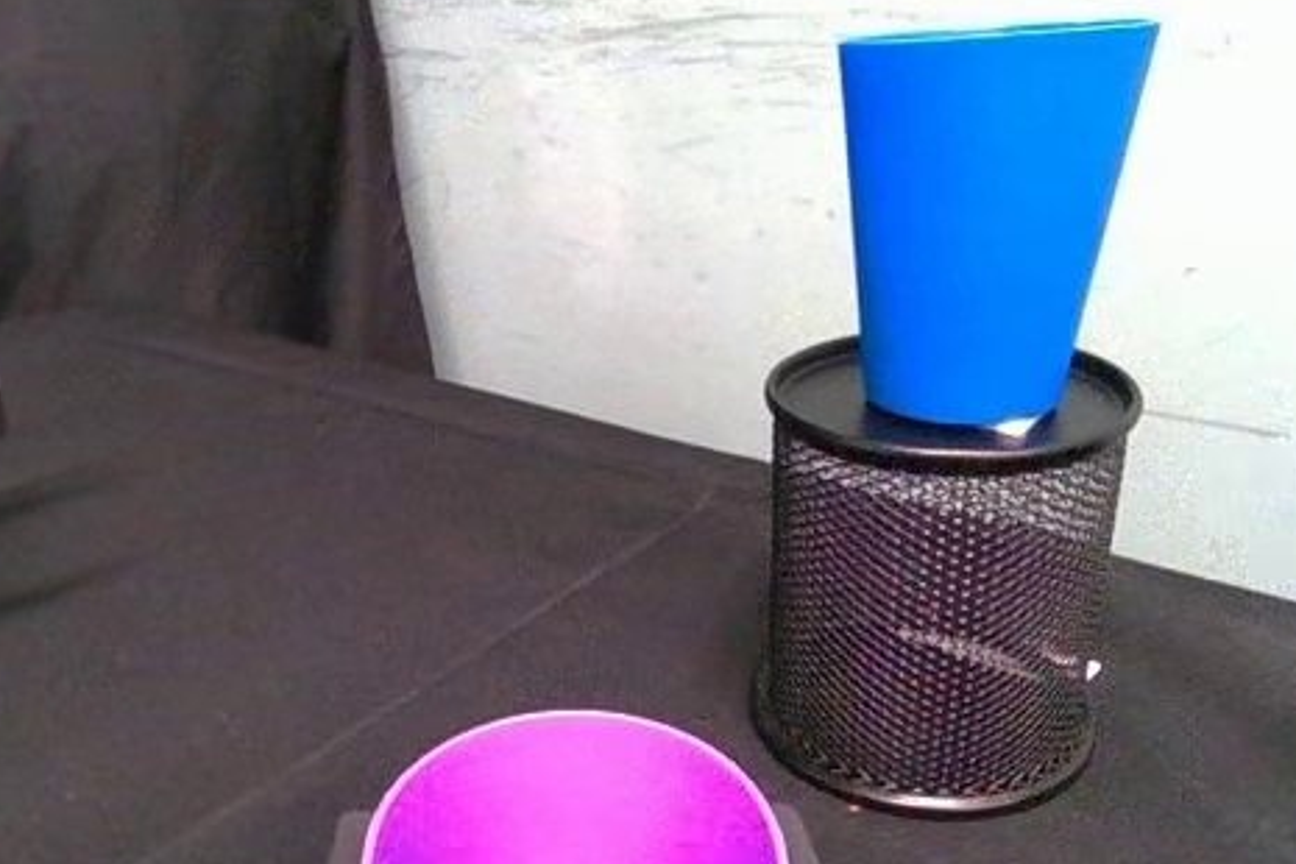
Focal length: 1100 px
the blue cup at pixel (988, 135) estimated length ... 8.4 centimeters
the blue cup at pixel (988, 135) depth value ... 21.5 centimeters
